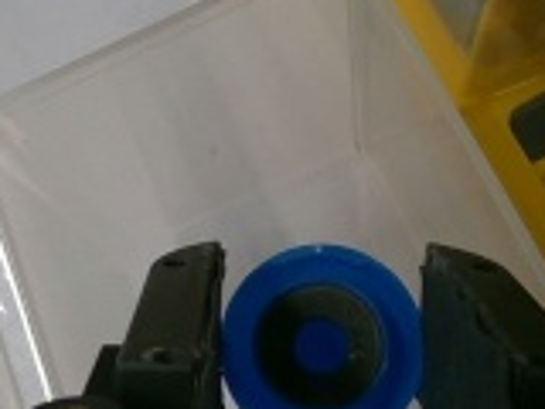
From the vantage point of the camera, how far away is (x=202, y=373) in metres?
0.074

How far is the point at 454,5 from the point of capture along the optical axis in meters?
0.159

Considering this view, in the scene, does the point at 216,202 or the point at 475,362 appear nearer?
the point at 475,362

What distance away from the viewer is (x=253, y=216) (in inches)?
8.41

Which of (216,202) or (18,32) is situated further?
(18,32)

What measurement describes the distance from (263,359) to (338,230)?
5.00 inches

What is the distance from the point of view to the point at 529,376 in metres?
0.069

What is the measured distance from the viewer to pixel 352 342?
3.39 inches

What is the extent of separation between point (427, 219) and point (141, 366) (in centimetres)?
15.0

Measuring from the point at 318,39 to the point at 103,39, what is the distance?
117 millimetres

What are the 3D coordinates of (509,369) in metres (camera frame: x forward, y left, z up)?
(0.071, -0.023, -0.016)

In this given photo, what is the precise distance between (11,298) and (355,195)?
118 millimetres

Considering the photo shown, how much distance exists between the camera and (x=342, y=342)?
0.086m

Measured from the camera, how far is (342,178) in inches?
8.47

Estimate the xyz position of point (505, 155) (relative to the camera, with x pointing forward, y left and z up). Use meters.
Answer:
(0.192, -0.059, 0.012)

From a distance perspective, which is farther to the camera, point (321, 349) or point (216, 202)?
point (216, 202)

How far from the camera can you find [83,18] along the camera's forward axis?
243mm
